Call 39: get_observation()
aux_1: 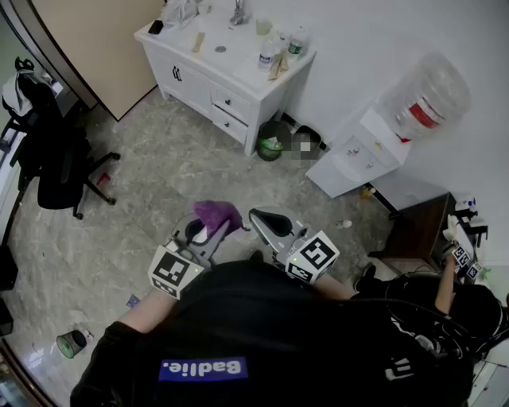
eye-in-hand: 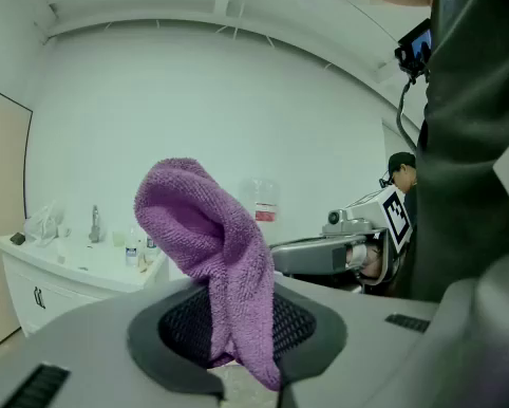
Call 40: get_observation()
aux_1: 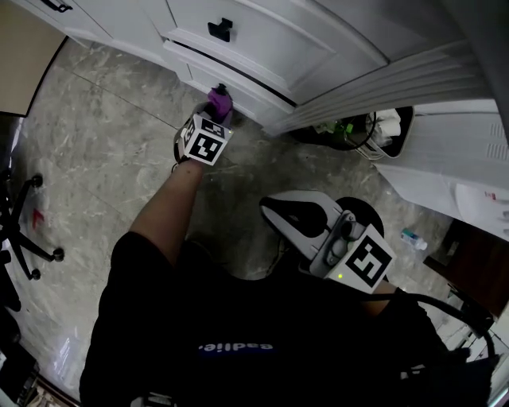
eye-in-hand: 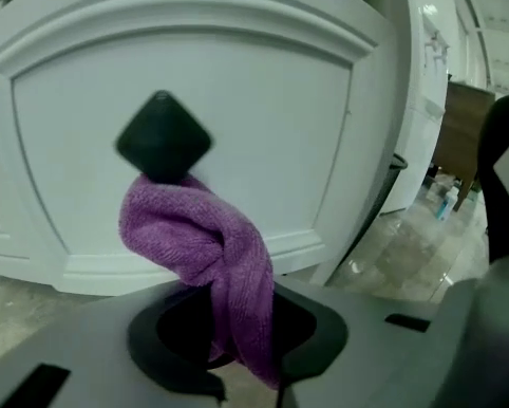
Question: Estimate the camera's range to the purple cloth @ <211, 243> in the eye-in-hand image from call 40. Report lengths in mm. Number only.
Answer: 86

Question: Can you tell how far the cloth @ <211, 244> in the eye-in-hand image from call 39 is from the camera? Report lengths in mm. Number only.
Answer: 83

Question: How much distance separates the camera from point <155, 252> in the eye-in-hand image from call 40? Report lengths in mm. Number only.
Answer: 77

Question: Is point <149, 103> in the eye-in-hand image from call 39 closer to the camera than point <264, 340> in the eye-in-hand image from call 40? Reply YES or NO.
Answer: NO.

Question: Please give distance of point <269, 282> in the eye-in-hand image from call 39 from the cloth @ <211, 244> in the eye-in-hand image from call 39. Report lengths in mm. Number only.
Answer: 37

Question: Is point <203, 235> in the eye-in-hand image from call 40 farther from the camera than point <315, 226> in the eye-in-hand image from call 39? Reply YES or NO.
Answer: NO.

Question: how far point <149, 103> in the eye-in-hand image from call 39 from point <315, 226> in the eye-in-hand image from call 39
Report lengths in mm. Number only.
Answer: 1647

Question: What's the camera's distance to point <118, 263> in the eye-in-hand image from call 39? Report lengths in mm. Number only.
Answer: 624

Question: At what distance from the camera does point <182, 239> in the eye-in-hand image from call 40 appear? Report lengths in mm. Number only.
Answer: 83

